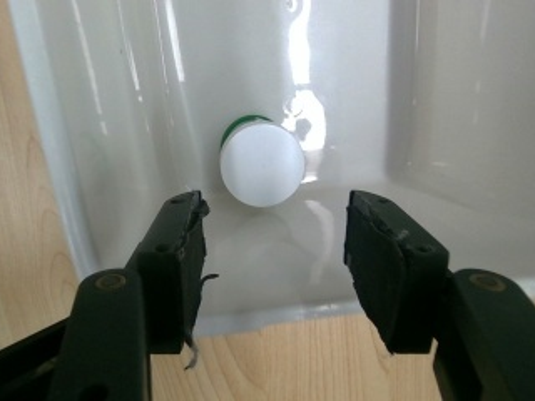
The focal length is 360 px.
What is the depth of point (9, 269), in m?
0.240
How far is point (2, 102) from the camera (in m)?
0.211
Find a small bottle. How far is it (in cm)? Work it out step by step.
Pixel: (261, 164)
Edges: (219, 161), (305, 161)
Apparent size = 305 − 219 = 86 px
True size ≈ 3.9 cm
Distance = focal length × true size ÷ apparent size = 360 × 3.9 ÷ 86 = 16.3 cm
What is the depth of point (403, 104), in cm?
22.4
